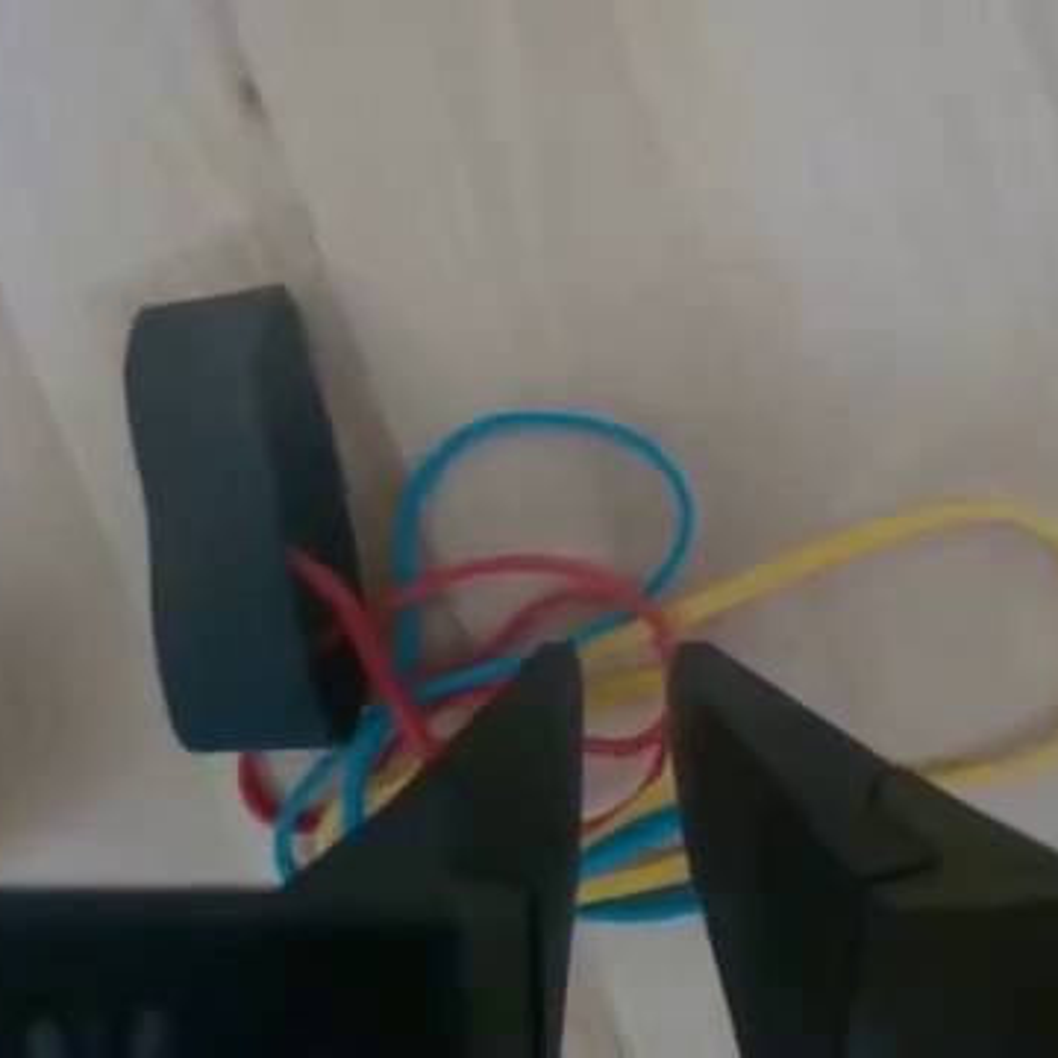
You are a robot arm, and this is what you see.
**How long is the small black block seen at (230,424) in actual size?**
Estimated 2.3 inches.

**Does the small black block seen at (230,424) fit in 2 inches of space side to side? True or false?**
true

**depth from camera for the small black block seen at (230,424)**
4.7 inches.

